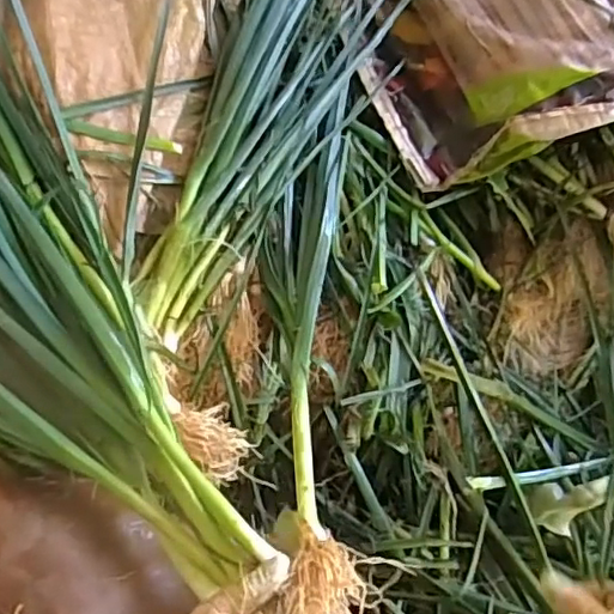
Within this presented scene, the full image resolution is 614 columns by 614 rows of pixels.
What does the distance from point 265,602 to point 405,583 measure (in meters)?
0.286

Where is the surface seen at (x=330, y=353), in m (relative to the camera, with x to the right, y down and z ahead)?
(0.024, 0.046, 0.674)

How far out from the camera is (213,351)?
24.95 inches

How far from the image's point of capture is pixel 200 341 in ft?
2.041

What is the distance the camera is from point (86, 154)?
603mm

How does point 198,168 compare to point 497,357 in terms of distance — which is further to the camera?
point 497,357

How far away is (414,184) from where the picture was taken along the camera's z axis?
27.89 inches

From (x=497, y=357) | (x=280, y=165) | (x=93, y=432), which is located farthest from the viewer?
(x=497, y=357)

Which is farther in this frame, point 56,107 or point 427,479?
point 427,479

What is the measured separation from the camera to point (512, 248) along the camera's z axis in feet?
2.527

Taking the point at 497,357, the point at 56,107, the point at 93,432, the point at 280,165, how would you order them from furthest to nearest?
1. the point at 497,357
2. the point at 280,165
3. the point at 56,107
4. the point at 93,432

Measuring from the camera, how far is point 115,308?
0.555m

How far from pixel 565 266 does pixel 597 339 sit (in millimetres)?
109

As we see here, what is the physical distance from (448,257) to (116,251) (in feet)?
1.097

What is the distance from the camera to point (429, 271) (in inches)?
27.76

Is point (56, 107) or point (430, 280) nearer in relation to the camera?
point (56, 107)

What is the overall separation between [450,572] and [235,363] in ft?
0.973

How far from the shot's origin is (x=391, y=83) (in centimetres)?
77.0

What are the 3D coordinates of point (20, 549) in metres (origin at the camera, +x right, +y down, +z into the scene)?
(-0.193, 0.163, 0.474)

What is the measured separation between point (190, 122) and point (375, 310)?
26.8cm

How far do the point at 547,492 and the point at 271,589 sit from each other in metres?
0.390

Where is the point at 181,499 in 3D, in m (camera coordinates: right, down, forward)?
(-0.087, 0.133, 0.480)
